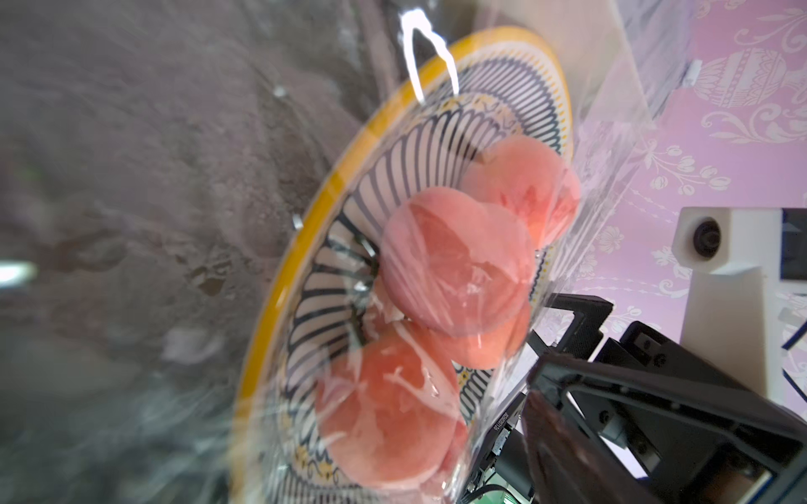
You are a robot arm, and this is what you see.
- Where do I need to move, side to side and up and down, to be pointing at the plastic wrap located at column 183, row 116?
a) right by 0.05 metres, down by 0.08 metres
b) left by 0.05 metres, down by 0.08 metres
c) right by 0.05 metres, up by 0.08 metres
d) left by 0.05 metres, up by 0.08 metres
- d)
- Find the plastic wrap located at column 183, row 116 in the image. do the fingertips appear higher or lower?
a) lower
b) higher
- a)
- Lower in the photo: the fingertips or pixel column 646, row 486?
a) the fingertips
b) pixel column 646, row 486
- b)
